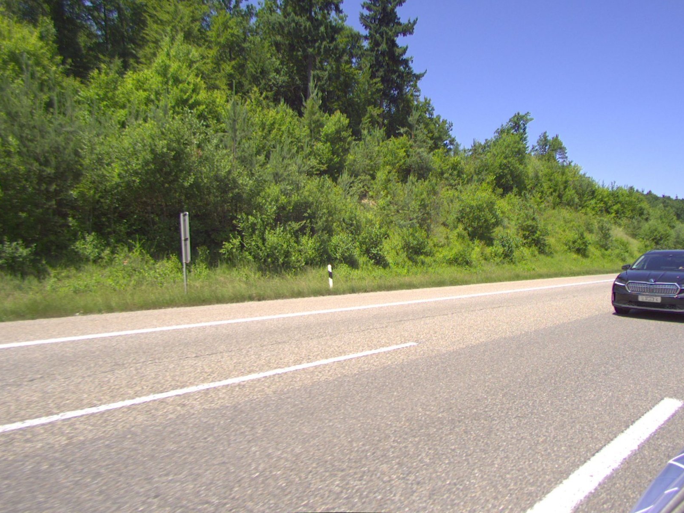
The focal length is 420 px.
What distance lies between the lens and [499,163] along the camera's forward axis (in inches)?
1928

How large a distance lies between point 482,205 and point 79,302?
1057 inches

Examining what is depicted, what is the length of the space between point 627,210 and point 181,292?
3167 inches

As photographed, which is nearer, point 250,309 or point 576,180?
point 250,309

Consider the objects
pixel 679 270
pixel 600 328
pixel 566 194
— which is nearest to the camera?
pixel 600 328

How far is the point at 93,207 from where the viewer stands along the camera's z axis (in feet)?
52.8

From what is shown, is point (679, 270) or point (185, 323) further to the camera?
point (679, 270)

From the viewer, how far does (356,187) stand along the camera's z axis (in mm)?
28828

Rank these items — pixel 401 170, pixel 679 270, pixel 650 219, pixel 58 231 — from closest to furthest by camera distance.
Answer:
pixel 679 270 → pixel 58 231 → pixel 401 170 → pixel 650 219

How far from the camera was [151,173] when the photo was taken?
14.9 metres

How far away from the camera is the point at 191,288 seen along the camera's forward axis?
1240 centimetres

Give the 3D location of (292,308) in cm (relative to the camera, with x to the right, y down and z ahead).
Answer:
(-127, 130, 1096)

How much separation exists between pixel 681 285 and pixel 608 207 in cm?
7099

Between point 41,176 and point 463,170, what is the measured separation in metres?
38.6

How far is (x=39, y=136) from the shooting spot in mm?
13546

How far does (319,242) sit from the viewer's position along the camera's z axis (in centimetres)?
1984

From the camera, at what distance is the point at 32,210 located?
13061mm

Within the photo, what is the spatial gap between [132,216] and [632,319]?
624 inches

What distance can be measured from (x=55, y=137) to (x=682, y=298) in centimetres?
1776

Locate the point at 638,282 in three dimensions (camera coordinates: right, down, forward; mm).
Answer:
(7077, 604, 10161)

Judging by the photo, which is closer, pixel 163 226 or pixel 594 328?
pixel 594 328

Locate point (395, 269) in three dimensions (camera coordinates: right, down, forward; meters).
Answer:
(2.84, 0.64, 22.48)

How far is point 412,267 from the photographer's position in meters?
23.8
